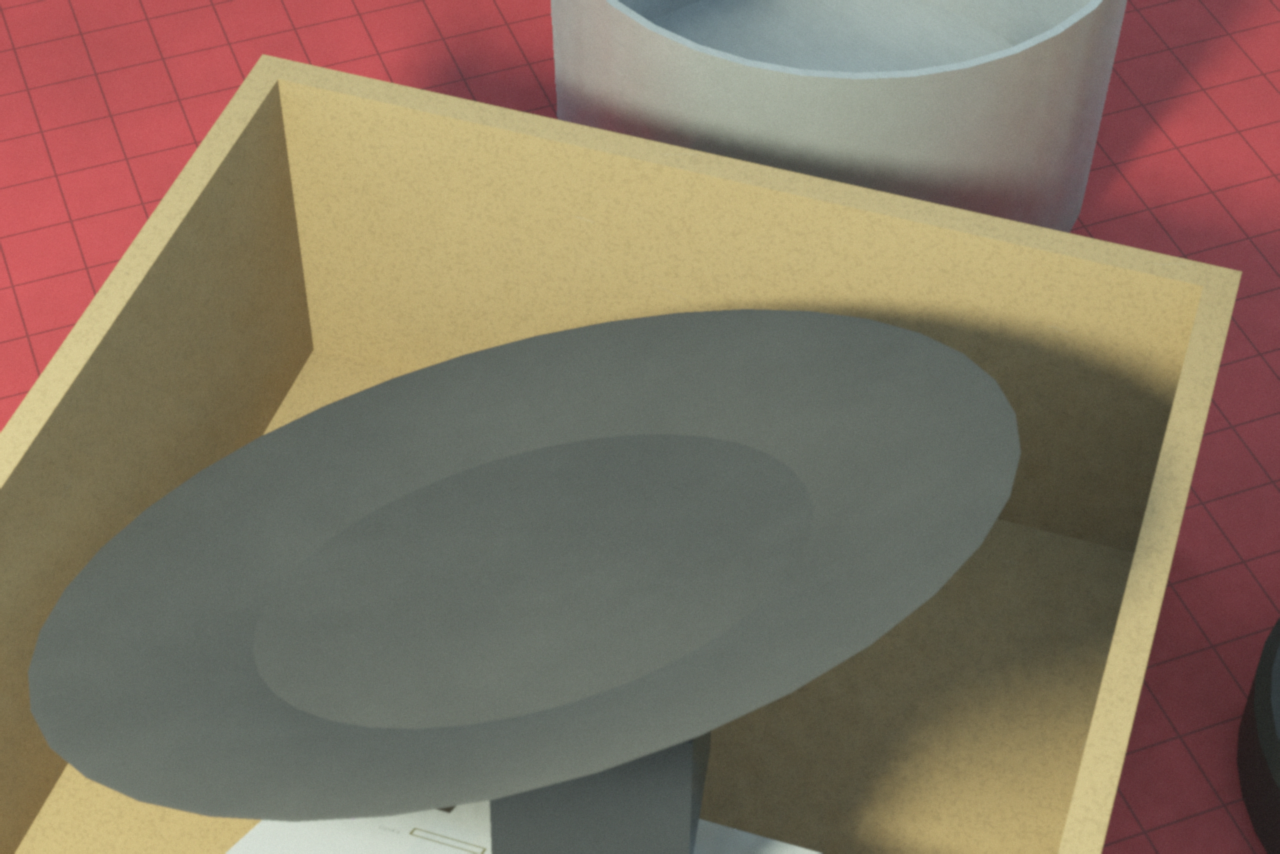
Of the plate at (x=524, y=565) and the spot at pixel (x=1062, y=556), which is a longer way from the camera?

spot at pixel (x=1062, y=556)

Please report the distance between the lens and the spot at pixel (x=367, y=260). (Unit: centimetres) Round it. Leave out the unit.

79

Find the distance between the spot at pixel (x=740, y=438) and the camera. (Unit: centimetres) Round it. Leave out the unit.

65

How far back from the lens is the spot at pixel (x=1152, y=238)? (Unit: centimetres) Round it. Leave out the unit.

88

